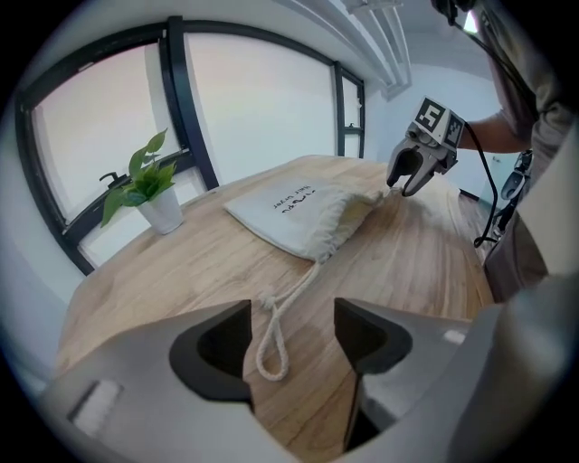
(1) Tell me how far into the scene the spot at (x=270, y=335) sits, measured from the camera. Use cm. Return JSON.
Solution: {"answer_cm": 10.6}
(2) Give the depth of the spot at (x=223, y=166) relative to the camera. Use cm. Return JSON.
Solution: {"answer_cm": 76.4}
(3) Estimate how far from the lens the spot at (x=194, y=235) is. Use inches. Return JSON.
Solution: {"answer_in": 10.1}
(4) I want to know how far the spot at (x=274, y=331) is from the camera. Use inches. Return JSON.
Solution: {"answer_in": 4.3}
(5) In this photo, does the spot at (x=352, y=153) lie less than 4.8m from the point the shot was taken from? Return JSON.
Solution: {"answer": true}
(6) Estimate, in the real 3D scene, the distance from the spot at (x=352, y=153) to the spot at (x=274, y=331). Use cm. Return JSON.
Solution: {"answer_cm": 253.5}
